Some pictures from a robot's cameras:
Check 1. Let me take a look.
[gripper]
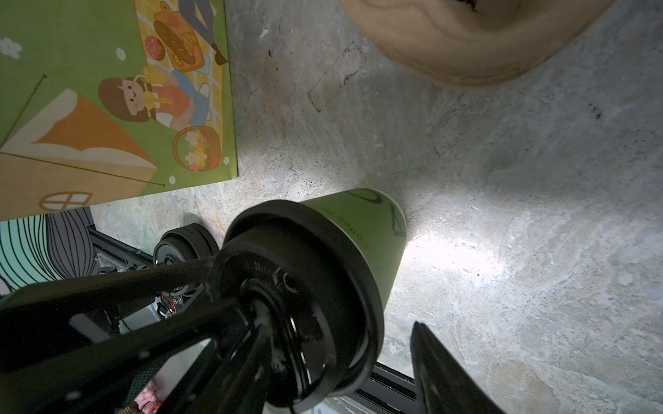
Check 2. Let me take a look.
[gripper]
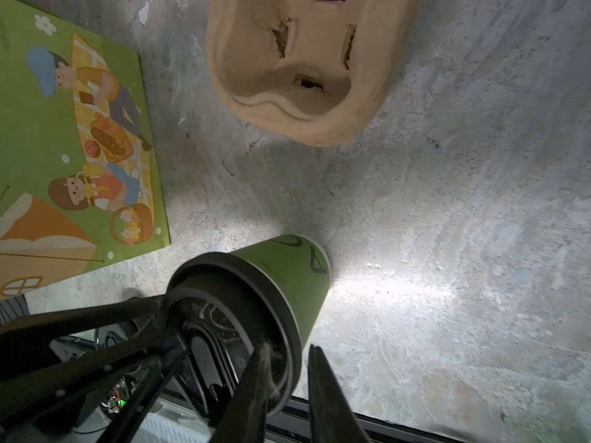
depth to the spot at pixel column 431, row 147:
7in
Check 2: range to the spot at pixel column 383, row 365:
9in
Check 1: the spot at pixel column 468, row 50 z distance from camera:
3in
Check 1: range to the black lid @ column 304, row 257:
4in
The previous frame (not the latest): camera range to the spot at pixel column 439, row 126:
6in
